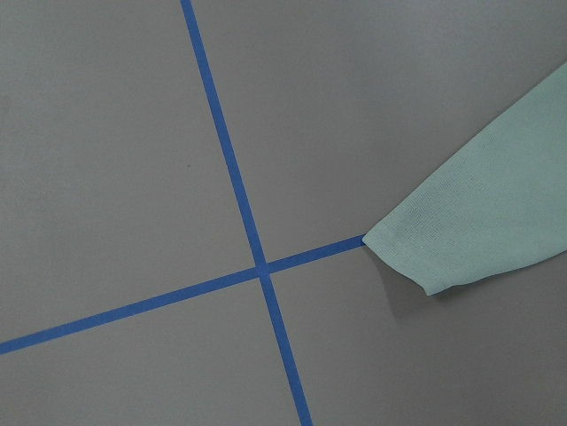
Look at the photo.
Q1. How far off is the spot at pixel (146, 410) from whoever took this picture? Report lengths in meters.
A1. 0.36

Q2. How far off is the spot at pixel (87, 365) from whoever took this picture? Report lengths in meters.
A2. 0.37

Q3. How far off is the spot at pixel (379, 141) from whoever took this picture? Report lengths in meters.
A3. 0.39

